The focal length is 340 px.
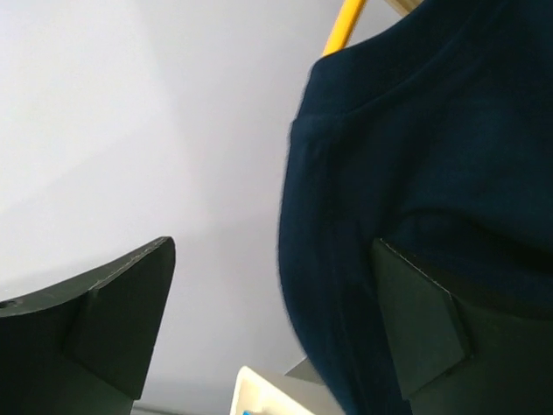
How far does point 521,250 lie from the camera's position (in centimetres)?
17.3

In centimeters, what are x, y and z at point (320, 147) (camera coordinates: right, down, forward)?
(1.8, -2.4, 13.9)

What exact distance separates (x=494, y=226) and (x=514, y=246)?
0.61 inches

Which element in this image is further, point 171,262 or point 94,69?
point 94,69

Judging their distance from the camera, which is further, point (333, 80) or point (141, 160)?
point (141, 160)

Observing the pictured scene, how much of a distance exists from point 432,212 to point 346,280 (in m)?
0.063

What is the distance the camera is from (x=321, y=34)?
16.15 inches

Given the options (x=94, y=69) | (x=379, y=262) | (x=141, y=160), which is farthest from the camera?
(x=141, y=160)

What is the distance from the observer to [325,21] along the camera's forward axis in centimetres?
40.2

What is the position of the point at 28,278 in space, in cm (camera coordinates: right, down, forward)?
(-45.1, 13.0, 61.8)

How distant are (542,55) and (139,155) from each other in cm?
46.0

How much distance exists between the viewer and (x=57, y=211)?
1.762 ft

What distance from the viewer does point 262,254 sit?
622mm

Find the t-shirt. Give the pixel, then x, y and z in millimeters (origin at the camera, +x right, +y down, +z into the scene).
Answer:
(416, 172), at (69, -17, 168)

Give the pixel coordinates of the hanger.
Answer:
(346,23)

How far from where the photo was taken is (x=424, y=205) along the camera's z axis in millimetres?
167

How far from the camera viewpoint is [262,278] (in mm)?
659

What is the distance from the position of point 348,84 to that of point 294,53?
313 millimetres

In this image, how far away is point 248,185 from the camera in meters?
0.533
